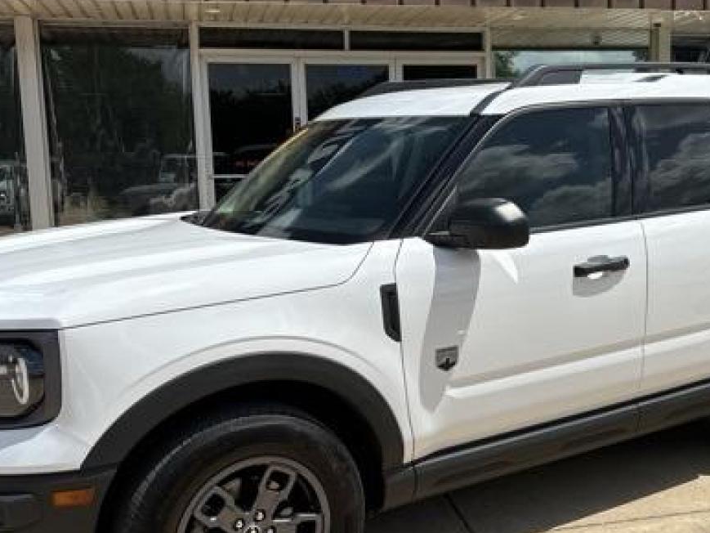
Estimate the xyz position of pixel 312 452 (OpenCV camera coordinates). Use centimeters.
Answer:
(-14, 61, 294)

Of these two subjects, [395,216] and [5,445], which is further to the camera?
[395,216]

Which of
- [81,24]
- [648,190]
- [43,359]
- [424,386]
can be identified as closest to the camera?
[43,359]

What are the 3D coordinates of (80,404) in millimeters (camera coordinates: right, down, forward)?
(-778, 393, 2619)

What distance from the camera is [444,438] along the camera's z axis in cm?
325

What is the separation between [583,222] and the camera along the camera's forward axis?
3529 mm

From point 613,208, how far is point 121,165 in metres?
6.74

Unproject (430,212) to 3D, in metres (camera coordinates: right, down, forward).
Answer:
(0.27, -0.19, 3.21)

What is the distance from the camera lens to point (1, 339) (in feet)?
8.68

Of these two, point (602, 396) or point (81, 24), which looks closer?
point (602, 396)

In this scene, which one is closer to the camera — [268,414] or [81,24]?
[268,414]

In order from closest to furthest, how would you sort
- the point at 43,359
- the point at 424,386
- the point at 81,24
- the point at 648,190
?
the point at 43,359, the point at 424,386, the point at 648,190, the point at 81,24

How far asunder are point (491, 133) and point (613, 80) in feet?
2.77

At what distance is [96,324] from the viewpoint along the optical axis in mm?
2644

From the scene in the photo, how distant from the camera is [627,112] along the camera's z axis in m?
3.76

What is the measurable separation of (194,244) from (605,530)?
2.05 meters

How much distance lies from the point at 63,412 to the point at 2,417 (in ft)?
0.60

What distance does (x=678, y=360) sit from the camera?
378 cm

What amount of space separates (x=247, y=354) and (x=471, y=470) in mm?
1036

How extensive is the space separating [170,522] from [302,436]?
477mm

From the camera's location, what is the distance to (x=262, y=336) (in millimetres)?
2836

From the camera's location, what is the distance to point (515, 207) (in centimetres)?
311

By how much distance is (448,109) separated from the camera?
356 centimetres
